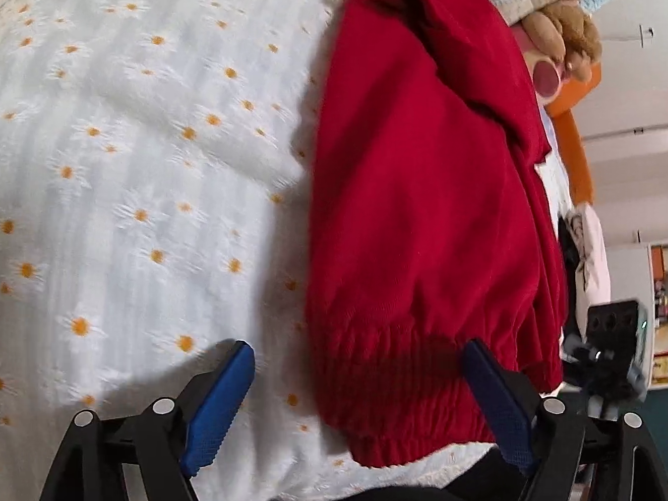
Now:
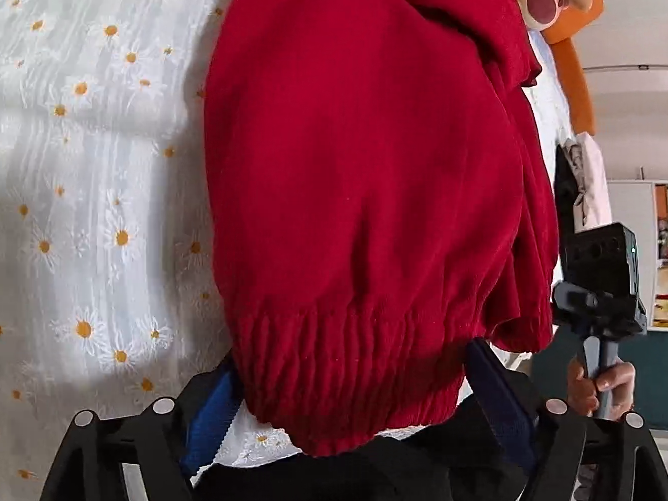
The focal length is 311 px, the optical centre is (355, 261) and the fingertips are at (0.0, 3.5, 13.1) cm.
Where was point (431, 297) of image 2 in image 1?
[475, 328]
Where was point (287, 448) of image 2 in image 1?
[354, 476]
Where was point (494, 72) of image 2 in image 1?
[517, 153]
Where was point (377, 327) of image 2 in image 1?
[434, 348]
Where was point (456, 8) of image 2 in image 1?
[494, 103]
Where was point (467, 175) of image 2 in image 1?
[500, 232]
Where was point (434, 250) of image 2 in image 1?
[477, 289]
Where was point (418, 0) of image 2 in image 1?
[468, 96]
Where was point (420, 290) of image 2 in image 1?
[466, 322]
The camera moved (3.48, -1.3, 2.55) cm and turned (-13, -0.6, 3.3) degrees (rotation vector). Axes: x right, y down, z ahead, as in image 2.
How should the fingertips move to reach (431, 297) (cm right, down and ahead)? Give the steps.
Same point in image 1: (475, 328)
Lens distortion: too large to triangulate
Depth ≈ 11.6 cm
Right of the camera = (x − centre x) × depth ÷ focal length = (431 − 355) × 11.6 ÷ 311 = 2.8 cm
Down from the camera = (y − centre y) × depth ÷ focal length = (297 − 261) × 11.6 ÷ 311 = 1.3 cm
From the fingertips = (right, down, depth) − fingertips = (2.8, 1.3, 11.6) − (0.0, 3.5, 13.1) = (2.8, -2.2, -1.5) cm
If I closed now, would that point be between the fingertips? no
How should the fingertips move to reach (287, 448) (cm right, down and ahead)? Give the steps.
Same point in image 1: (354, 476)
Lens distortion: too large to triangulate
Depth ≈ 12.5 cm
Right of the camera ≈ -3.2 cm
Down from the camera ≈ 8.8 cm
From the fingertips = (right, down, depth) − fingertips = (-3.2, 8.8, 12.5) − (0.0, 3.5, 13.1) = (-3.2, 5.3, -0.6) cm
If I closed now, would that point be between the fingertips? no
